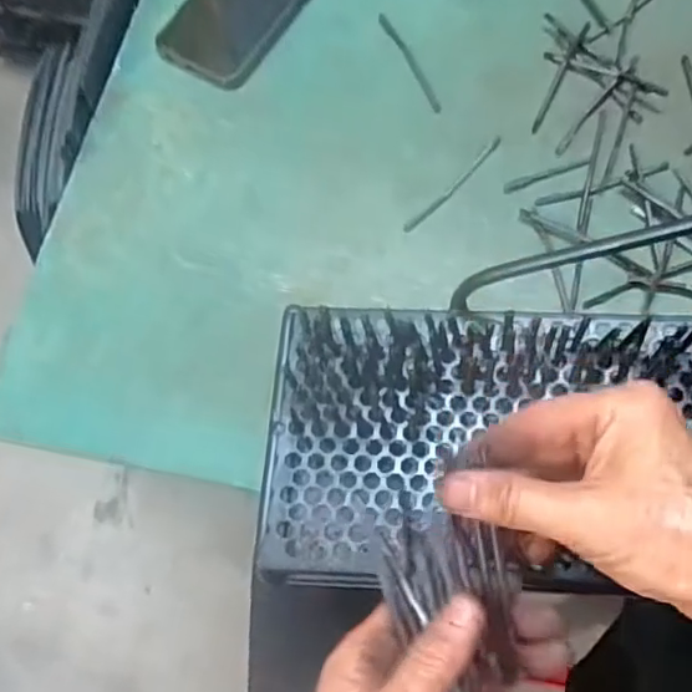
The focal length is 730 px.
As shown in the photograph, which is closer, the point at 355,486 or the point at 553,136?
the point at 355,486

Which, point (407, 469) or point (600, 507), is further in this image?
point (407, 469)

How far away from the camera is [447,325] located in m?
0.373

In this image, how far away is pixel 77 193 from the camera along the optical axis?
555mm

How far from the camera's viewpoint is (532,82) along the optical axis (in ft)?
1.789

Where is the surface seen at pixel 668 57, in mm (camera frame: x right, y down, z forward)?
(239, -212, 536)

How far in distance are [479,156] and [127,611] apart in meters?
0.838

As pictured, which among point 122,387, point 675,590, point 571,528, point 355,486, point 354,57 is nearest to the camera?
point 675,590

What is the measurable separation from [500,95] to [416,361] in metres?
0.270

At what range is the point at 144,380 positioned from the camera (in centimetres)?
48.5

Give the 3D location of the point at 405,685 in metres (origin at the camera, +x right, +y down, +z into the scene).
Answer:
(0.022, 0.125, 0.257)

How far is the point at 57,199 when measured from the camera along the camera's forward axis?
558mm

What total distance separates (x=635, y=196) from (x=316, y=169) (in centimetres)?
22.5

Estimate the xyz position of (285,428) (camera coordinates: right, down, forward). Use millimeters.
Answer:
(-30, 43, 375)

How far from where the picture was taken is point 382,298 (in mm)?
491

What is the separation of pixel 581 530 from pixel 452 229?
11.56 inches

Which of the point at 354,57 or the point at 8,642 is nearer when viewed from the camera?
the point at 354,57

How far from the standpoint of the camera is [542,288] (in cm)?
48.0

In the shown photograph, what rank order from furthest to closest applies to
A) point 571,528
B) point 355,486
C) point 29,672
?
point 29,672, point 355,486, point 571,528

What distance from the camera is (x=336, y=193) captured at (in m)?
0.530

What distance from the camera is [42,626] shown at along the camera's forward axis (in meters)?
1.048

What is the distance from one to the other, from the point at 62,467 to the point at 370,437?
862mm

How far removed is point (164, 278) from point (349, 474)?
0.227 metres
